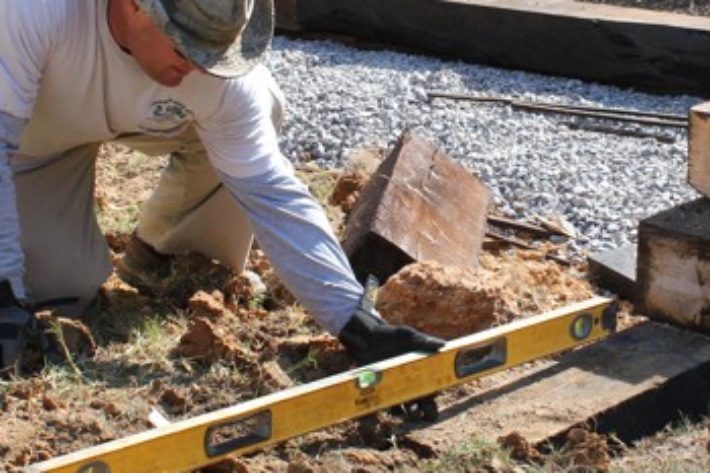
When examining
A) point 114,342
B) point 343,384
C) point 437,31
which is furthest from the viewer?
point 437,31

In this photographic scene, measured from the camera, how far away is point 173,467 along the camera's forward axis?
3.76 metres

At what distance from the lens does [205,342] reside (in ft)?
15.2

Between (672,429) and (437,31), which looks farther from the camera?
(437,31)

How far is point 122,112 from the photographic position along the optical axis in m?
4.76

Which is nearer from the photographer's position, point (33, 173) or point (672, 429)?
point (672, 429)

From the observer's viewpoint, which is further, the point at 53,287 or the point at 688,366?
the point at 53,287

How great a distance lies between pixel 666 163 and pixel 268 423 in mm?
3117

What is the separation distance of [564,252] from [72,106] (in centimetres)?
195

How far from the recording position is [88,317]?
16.7 ft

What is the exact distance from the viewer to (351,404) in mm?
4065

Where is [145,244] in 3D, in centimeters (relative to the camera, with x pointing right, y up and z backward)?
(-68, -3, -551)

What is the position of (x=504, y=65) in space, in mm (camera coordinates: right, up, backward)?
(736, 842, -8198)

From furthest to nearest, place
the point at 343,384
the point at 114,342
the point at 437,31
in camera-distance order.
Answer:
the point at 437,31, the point at 114,342, the point at 343,384

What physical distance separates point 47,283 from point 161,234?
47 centimetres

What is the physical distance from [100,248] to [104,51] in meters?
0.86

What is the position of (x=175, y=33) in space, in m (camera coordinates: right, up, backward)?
(-0.45, 0.51, -4.22)

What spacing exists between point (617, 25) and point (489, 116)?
0.90m

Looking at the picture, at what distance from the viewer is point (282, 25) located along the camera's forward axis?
9.07 meters

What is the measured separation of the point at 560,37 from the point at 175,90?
12.0 ft

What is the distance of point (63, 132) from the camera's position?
4.93 meters

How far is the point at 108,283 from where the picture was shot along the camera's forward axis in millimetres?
5465

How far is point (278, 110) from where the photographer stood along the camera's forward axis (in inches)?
204
